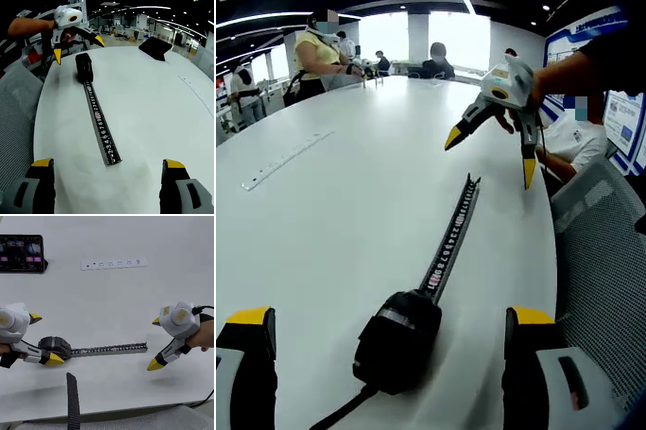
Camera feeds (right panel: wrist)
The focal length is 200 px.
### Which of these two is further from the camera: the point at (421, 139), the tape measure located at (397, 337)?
the point at (421, 139)

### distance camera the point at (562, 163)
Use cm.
roughly 85.2 cm

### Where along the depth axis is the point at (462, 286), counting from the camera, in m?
roughly 0.223 m

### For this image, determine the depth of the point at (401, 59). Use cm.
roughly 424.8 cm

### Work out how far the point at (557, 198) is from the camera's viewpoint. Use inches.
roughly 13.9 in

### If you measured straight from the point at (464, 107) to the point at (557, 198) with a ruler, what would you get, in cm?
roughly 63.8 cm

